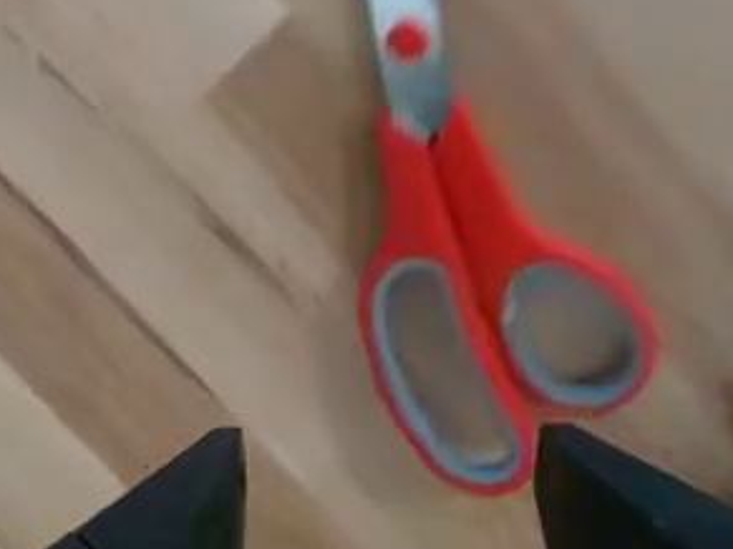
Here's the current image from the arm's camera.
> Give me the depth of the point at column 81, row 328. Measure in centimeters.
23.3
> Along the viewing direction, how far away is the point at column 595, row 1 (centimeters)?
20.2
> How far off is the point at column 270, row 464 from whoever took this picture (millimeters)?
238
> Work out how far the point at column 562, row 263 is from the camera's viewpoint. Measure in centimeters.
21.4
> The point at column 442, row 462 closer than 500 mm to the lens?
yes
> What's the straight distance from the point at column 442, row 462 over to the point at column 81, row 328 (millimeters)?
111
